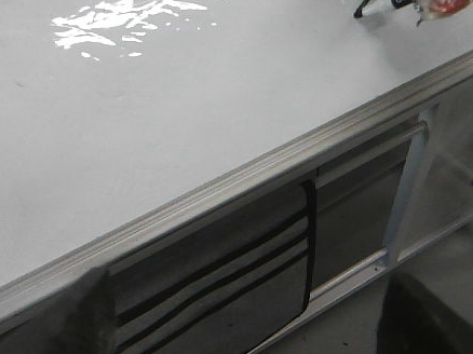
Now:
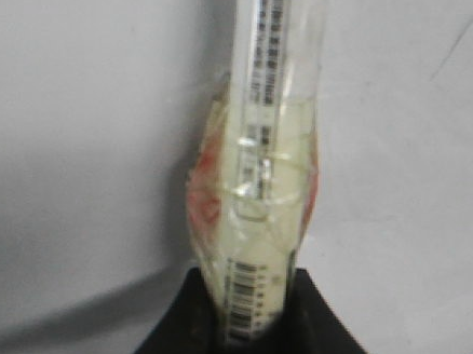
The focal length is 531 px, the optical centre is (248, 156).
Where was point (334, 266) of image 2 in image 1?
[101, 123]
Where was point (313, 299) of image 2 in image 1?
on the gripper
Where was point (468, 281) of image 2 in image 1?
[188, 124]
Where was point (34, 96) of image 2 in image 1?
out of view
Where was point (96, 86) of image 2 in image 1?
out of view
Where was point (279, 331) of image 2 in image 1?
on the gripper
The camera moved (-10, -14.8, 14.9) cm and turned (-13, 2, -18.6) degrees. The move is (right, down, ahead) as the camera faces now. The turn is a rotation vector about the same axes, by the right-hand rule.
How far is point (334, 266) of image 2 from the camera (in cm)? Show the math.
Same point in image 1: (101, 123)
Lens distortion: small
With the camera's turn undone = (101, 123) rotated by (13, -2, 18.6) degrees = (113, -53)
Disparity in y = -53 - 266 = -319 px
Pixels from centre = -53 - 156 = -209 px
Depth = (focal length * move down - pixels from centre * move ahead) / disparity = (531 * (-14.8) - (-209) * 14.9) / (-319) = (-7858.8 - (-3114.1)) / (-319) = -4744.7 / (-319) = 14.9 cm
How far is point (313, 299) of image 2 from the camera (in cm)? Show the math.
Same point in image 1: it moves with the camera, so can't triangulate
Estimated depth: about 9.9 cm
